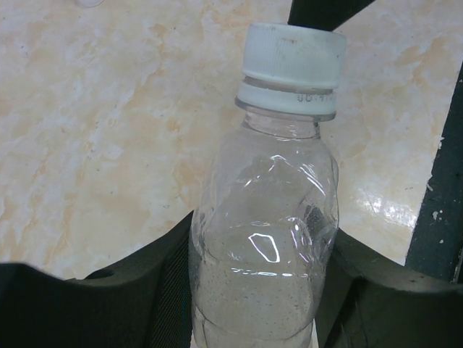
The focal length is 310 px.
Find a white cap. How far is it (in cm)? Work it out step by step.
Pixel: (294, 54)
Edges: (243, 62), (339, 76)
Size in the image = √((339 - 243)² + (76 - 62)²) = 97 px
Actual size ≈ 2.7 cm
Distance = focal length × actual size / size in the image = 310 × 2.7 / 97 = 8.6 cm
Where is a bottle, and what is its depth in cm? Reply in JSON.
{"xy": [265, 225], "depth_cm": 9.0}
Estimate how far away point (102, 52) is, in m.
0.310
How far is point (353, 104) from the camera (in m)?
0.261
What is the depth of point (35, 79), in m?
0.307
